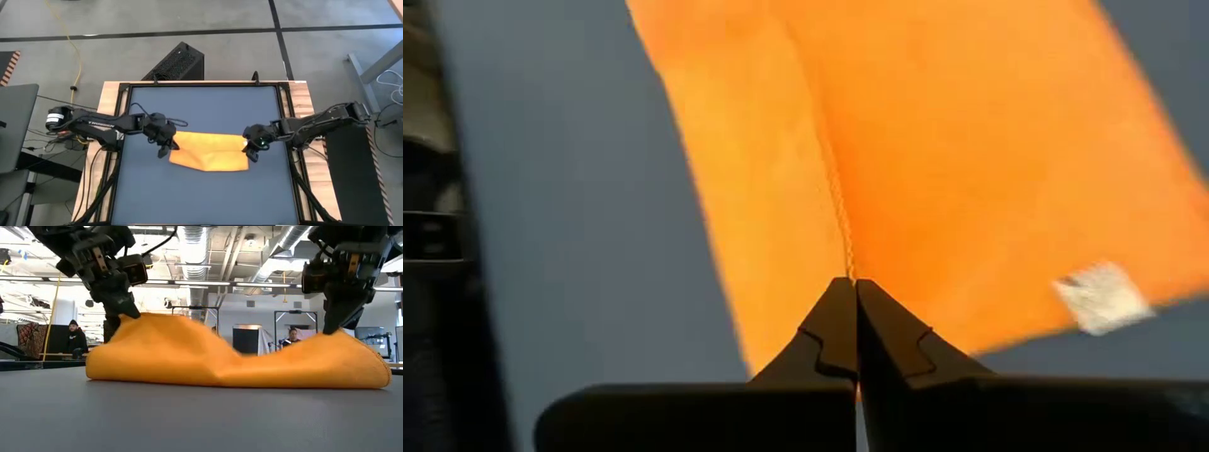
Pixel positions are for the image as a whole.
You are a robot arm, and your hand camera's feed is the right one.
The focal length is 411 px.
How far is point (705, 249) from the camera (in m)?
0.24
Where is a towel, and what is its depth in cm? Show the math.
Position in the image: (970, 151)
Opposite edges: (697, 186), (1179, 143)
Apparent size = √((1179 - 697)² + (186 - 143)²) = 484 px
Actual size ≈ 22.1 cm
Depth = focal length · actual size / apparent size = 411 · 22.1 / 484 = 18.8 cm
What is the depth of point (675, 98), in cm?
25.9
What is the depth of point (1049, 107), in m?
0.17
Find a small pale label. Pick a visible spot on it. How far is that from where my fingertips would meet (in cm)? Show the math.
Where the fingertips would meet: at (849, 297), depth ≈ 10.9 cm
Small pale label: at (1094, 298), depth ≈ 15.2 cm
Forward = object depth - fingertip depth = 15.2 - 10.9 = 4.3 cm
Right of the fingertips ≈ 9.6 cm
Down from the fingertips ≈ 0.8 cm
Total distance = √(forward² + right² + down²) = √(4.3² + 9.6² + 0.8²) = 10.5 cm
